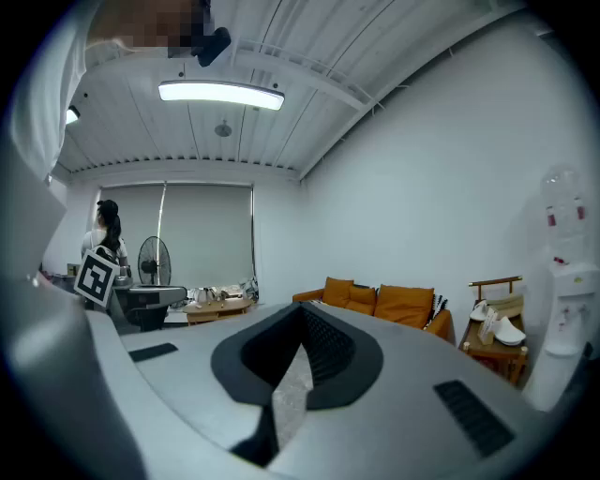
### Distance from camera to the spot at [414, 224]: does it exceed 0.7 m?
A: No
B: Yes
B

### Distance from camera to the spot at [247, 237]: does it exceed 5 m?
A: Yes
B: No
B

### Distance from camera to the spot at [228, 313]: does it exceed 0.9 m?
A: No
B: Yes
B

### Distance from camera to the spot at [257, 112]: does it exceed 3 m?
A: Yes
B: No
B

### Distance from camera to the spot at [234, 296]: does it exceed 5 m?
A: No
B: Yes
A

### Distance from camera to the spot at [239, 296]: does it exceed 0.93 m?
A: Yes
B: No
A

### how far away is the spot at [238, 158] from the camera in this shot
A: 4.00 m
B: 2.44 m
B

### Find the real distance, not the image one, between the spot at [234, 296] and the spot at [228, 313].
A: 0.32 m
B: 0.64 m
B

